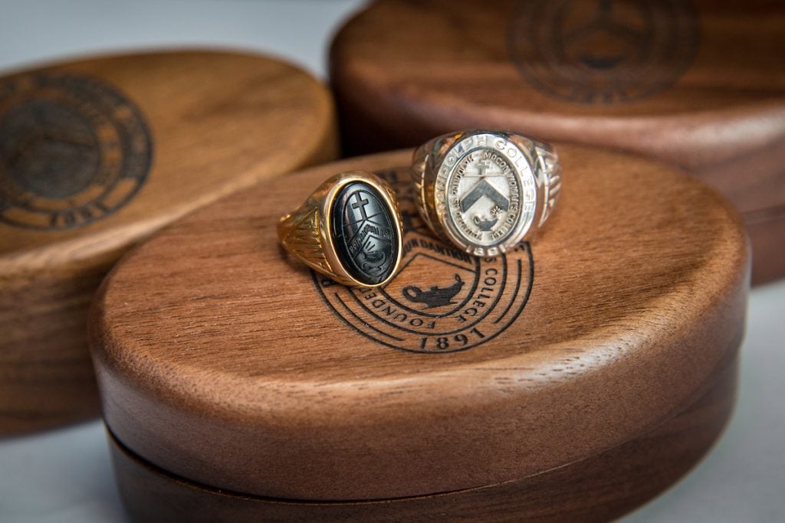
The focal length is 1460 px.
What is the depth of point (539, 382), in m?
0.21
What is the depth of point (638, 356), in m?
0.22
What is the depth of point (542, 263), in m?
0.23
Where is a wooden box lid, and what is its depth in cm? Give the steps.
Pixel: (428, 357)
Edge pixels: (99, 381), (744, 301)
Apparent size = sqrt((744 - 99)^2 + (381 - 301)^2) = 650 px
Actual size ≈ 9.8 cm
Distance from the camera = focal length * actual size / apparent size = 1460 * 9.8 / 650 = 22.0 cm
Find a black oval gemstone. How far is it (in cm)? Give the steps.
Pixel: (364, 233)
Edge pixels: (353, 182), (375, 284)
Apparent size = sqrt((375 - 353)^2 + (284 - 182)^2) = 104 px
Actual size ≈ 1.6 cm
Distance from the camera = focal length * actual size / apparent size = 1460 * 1.6 / 104 = 22.5 cm
